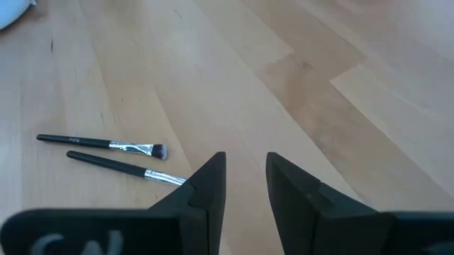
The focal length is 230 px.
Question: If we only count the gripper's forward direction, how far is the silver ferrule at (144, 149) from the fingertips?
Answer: 8.4 cm from the fingertips.

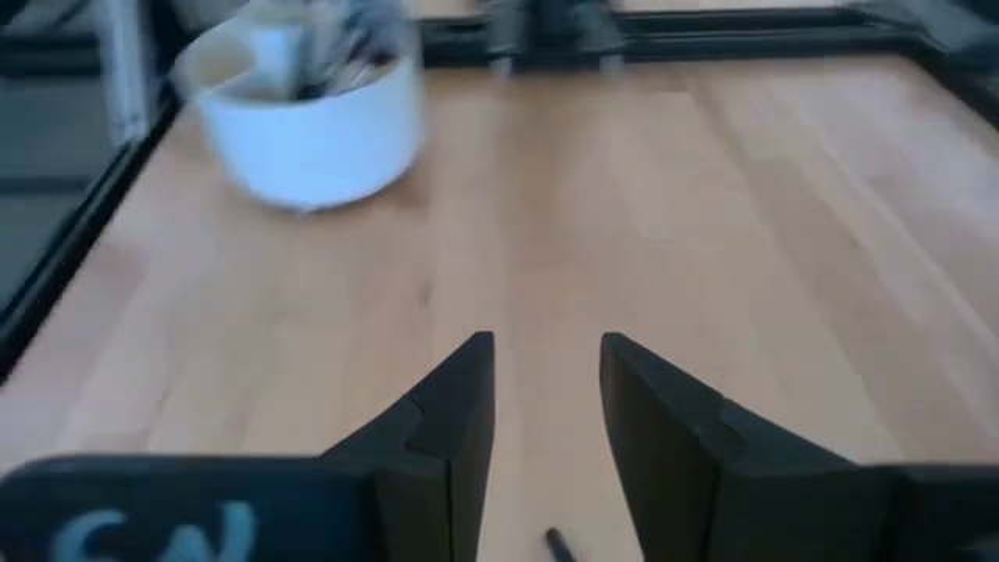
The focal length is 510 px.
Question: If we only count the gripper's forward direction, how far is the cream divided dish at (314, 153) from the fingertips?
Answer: 22.3 cm from the fingertips.

